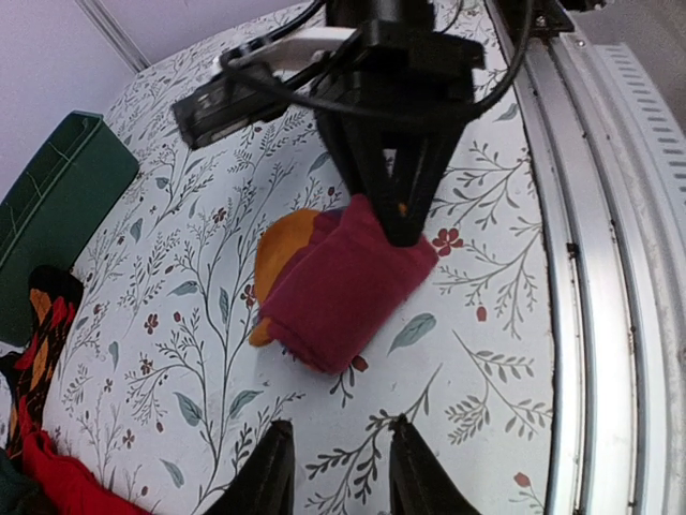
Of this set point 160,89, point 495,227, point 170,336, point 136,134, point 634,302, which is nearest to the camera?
point 634,302

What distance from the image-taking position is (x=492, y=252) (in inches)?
7.60

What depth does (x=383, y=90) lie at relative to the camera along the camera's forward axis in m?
0.157

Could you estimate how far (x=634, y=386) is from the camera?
12.9 centimetres

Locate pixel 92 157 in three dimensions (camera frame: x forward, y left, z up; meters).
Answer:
(0.330, 0.272, 0.104)

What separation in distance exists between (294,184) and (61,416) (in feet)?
0.997

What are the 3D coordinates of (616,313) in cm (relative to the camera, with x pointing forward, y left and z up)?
(14.9, -14.3, -3.2)

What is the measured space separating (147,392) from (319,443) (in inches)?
5.52

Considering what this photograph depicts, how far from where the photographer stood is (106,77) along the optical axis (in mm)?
625

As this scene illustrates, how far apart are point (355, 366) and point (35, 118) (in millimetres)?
712

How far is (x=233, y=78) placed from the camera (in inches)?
5.53

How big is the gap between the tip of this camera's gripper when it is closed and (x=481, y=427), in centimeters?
9.3

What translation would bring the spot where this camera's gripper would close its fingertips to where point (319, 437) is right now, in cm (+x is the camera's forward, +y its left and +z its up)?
(8.1, 1.1, -4.5)

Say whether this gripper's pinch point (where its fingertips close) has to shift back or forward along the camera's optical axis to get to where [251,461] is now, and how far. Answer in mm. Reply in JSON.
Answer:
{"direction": "back", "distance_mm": 24}

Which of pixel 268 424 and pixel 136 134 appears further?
pixel 136 134

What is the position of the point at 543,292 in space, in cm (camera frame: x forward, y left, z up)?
(17.1, -10.7, -2.1)

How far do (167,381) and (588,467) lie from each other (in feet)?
0.845

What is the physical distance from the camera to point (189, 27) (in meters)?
0.619

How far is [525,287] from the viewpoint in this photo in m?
0.176

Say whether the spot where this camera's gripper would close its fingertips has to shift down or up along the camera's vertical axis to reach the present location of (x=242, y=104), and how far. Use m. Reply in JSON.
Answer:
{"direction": "up", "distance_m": 0.117}

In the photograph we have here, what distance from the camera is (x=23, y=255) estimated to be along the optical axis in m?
0.292

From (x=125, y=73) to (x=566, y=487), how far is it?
96.3 centimetres

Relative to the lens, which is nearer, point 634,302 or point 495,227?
point 634,302

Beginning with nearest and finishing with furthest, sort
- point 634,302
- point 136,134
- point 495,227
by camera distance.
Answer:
point 634,302
point 495,227
point 136,134

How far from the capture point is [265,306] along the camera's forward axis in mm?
176

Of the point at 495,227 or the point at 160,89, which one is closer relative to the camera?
the point at 495,227

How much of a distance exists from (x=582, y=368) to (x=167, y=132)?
19.06 inches
